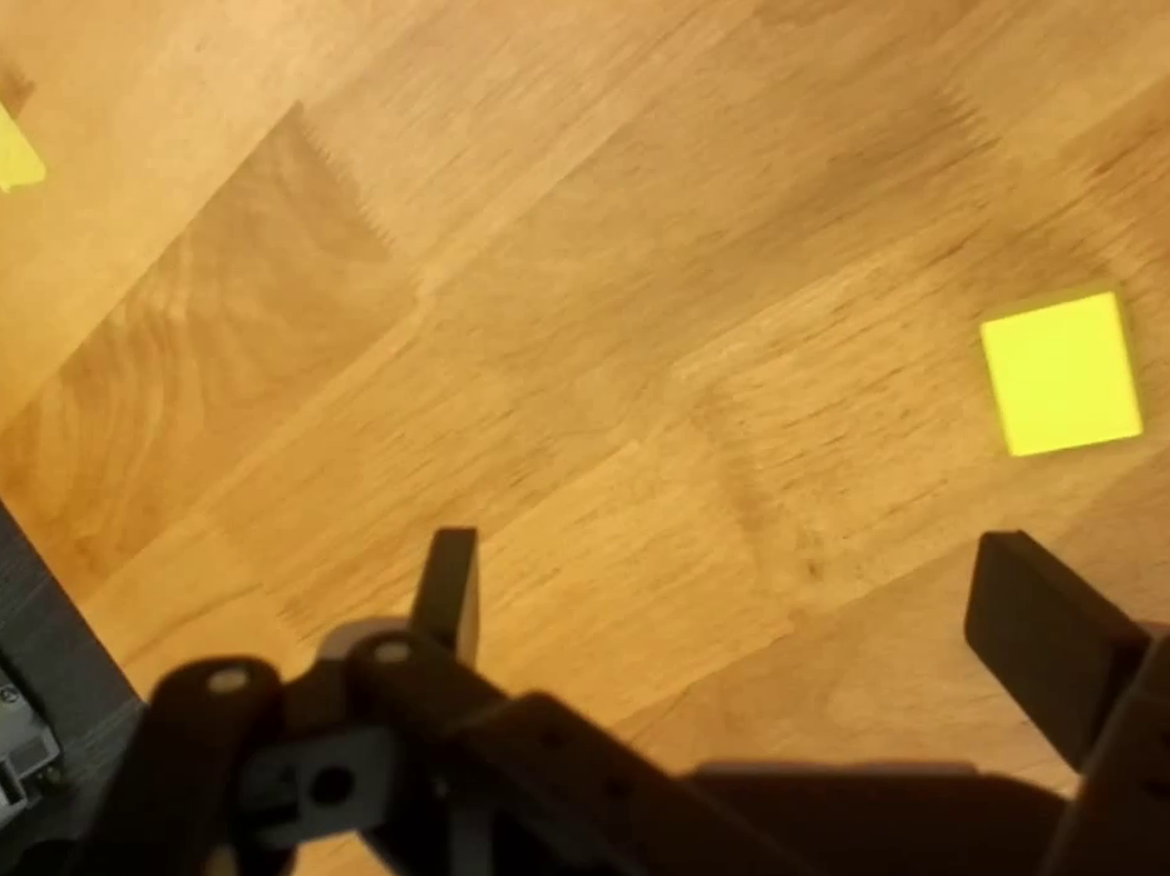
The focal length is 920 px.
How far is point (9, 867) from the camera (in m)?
1.677
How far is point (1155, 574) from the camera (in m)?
0.244
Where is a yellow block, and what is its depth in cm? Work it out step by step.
Pixel: (1056, 346)
Opposite edges: (1047, 307), (1075, 446)
Size in pixels = √((1075 − 1047)² + (446 − 307)²) = 142 px
True size ≈ 3.3 cm
Depth = focal length × true size / size in pixels = 920 × 3.3 / 142 = 21.4 cm
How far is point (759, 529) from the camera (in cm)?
28.0
